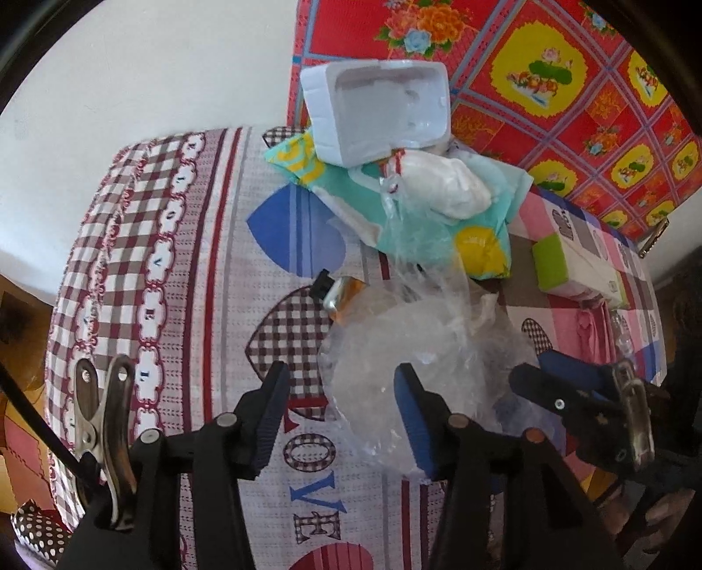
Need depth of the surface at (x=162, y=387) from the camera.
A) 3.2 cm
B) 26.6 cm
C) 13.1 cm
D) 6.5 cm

C

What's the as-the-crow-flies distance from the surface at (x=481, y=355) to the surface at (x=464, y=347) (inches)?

0.8 in

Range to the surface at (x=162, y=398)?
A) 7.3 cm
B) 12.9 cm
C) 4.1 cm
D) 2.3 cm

B

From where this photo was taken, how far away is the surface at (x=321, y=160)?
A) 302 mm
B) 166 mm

B

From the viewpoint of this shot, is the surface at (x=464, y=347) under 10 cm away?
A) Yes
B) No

B

